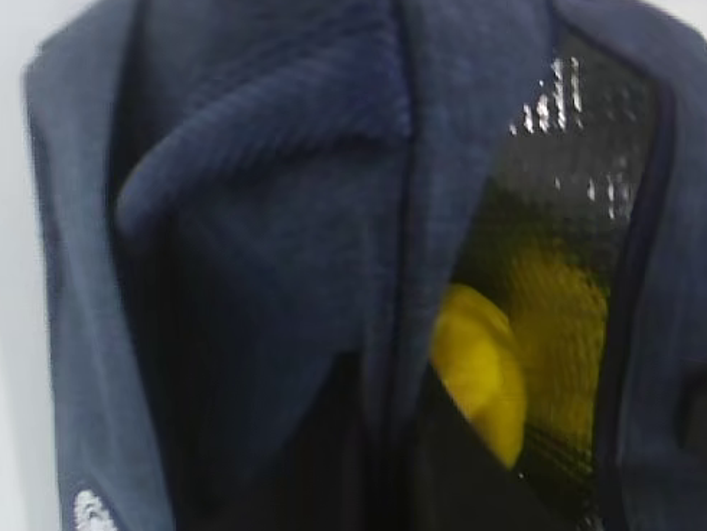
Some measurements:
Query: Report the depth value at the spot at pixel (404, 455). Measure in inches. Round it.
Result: 3 in
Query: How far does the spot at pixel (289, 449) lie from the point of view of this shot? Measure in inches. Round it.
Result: 3 in
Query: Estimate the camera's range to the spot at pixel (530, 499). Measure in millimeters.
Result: 78 mm
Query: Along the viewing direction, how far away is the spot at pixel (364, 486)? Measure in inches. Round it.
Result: 3 in
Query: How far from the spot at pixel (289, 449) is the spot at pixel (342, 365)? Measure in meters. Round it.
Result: 0.02 m
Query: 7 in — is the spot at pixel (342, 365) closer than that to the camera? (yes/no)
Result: Yes
